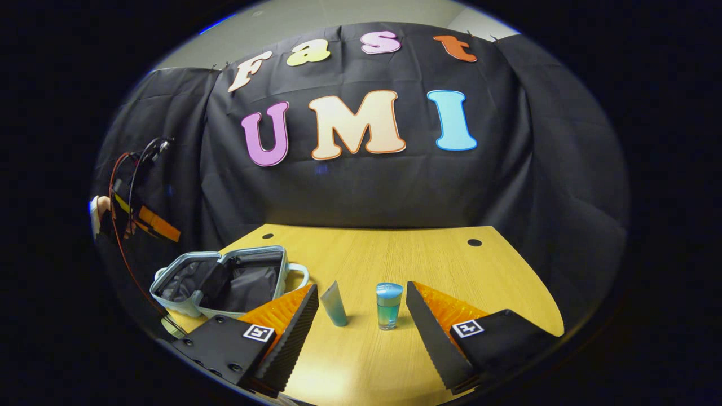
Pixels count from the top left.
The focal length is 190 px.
What's the distance from my viewpoint to the suitcase at pixel (225, 282)? Measure in cm. Answer: Approximately 35.8 cm.
What's the distance from my viewpoint to the spot at (368, 305)? Measure in cm. Answer: Approximately 34.8 cm.
What's the distance from my viewpoint to the spot at (373, 82)? Measure in cm. Answer: Approximately 57.6 cm.
What's the distance from my viewpoint to the spot at (473, 256)? Measure in cm. Answer: Approximately 46.9 cm.
What's the distance from my viewpoint to the spot at (371, 251)? Measure in cm. Answer: Approximately 58.2 cm.
What's the distance from my viewpoint to the spot at (226, 180)? Measure in cm. Answer: Approximately 78.0 cm.
Need depth of the spot at (290, 192) from the camera. Measure in cm. Answer: 73.7 cm.
